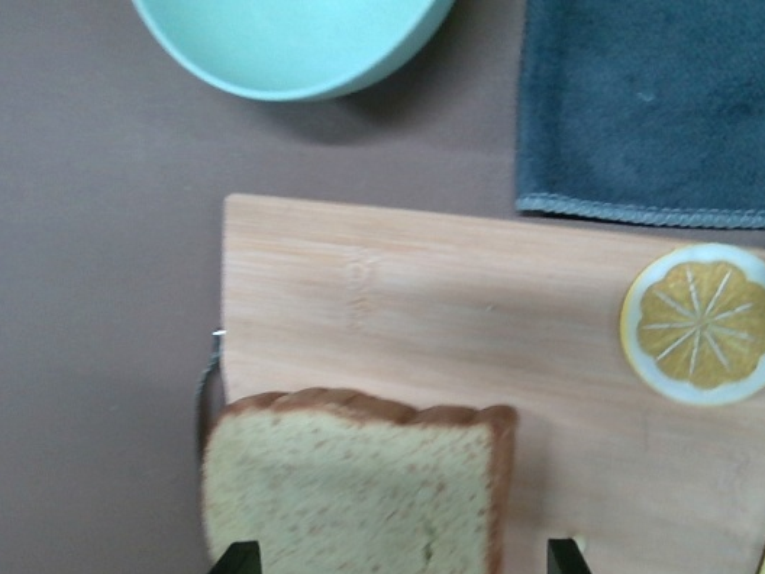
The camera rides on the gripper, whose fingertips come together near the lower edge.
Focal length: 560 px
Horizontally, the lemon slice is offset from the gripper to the right.
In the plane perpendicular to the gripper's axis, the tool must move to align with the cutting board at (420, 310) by 0.003 metres to the right and 0.067 metres up.
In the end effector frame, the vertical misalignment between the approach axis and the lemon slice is 0.066 metres up.
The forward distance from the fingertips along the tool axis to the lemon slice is 0.042 metres.
